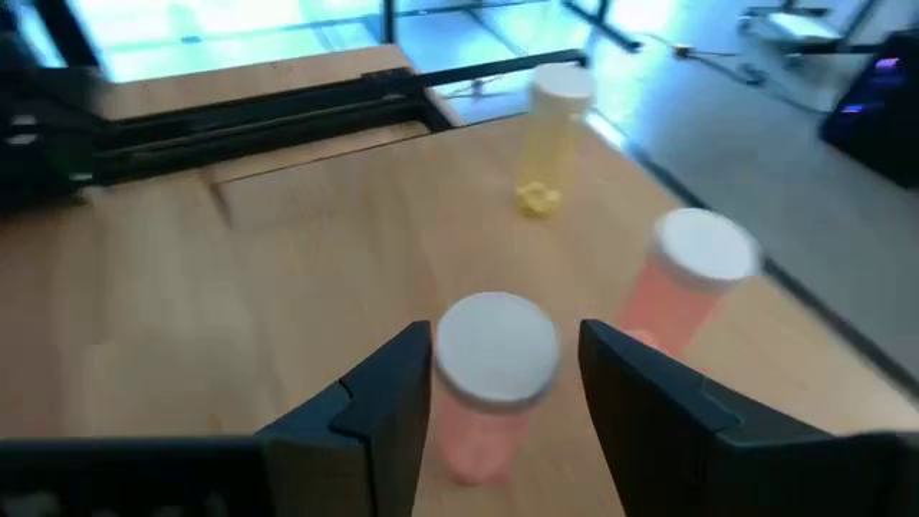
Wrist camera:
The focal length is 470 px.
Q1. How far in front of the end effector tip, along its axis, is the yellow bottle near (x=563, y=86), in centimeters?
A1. 8.6cm

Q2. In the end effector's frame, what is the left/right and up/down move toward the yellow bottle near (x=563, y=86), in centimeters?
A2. Right 2.4cm, then up 5.5cm

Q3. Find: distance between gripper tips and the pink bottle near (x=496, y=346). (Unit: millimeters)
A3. 14mm

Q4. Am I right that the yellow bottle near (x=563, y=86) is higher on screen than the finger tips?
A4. Yes

